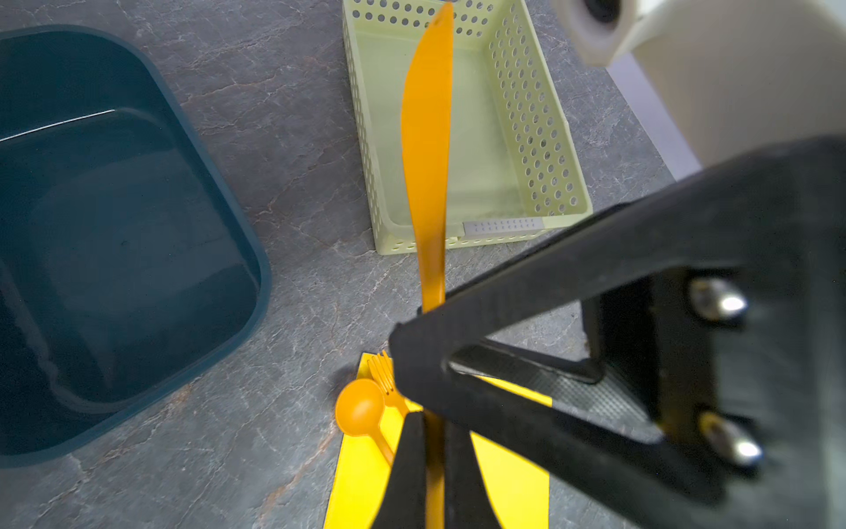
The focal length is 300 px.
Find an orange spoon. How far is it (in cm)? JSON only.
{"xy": [359, 406], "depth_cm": 24.0}
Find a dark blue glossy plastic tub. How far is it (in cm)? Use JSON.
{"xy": [136, 269], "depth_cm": 23.1}
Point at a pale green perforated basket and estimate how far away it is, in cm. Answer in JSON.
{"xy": [518, 193], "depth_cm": 37.1}
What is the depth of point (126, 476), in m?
0.202
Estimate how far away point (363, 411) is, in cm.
24.1
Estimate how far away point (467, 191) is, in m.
0.349
